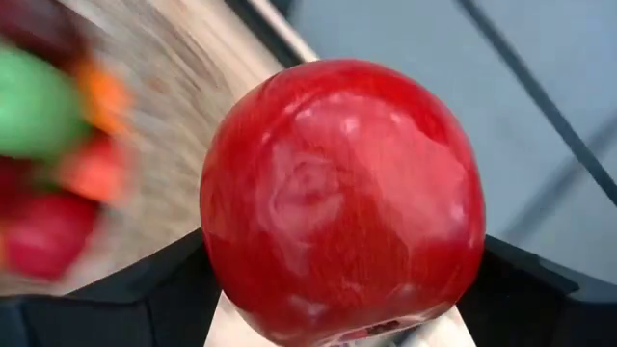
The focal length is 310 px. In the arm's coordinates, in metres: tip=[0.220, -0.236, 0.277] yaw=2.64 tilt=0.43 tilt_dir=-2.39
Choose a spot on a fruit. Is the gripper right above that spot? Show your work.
Fruit: at (341, 200)
Spot straight below the gripper: (336, 229)
Error right in the picture: about -0.009 m
Error up in the picture: about 0.011 m
Picture right, in the arm's axes = (cos(yaw), sin(yaw)) = (cos(2.64), sin(2.64)) = (-0.877, 0.481)
Picture up, in the arm's axes = (-sin(yaw), cos(yaw)) = (-0.481, -0.877)
Move = error right * picture right + error up * picture up = -0.009 * (-0.877, 0.481) + 0.011 * (-0.481, -0.877) = (0.003, -0.014) m
Target = tip + move = (0.220, -0.236) + (0.003, -0.014) = (0.223, -0.250) m
Distance to move = sqrt(0.003^2 + (-0.014)^2) = 0.014 m
Lined up (within 0.02 m)? 0.014 < 0.02, so yes
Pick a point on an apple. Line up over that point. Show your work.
Apple: at (48, 230)
Spot straight below the gripper: (336, 229)
Error right in the picture: about -0.204 m
Error up in the picture: about -0.023 m
Picture right, in the arm's axes = (cos(yaw), sin(yaw)) = (cos(2.64), sin(2.64)) = (-0.877, 0.481)
Picture up, in the arm's axes = (-sin(yaw), cos(yaw)) = (-0.481, -0.877)
Move = error right * picture right + error up * picture up = -0.204 * (-0.877, 0.481) + (-0.023) * (-0.481, -0.877) = (0.190, -0.078) m
Target = tip + move = (0.220, -0.236) + (0.190, -0.078) = (0.410, -0.314) m
Distance to move = sqrt(0.190^2 + (-0.078)^2) = 0.205 m
Already lined up (within 0.02 m)? 0.205 >= 0.02, so no
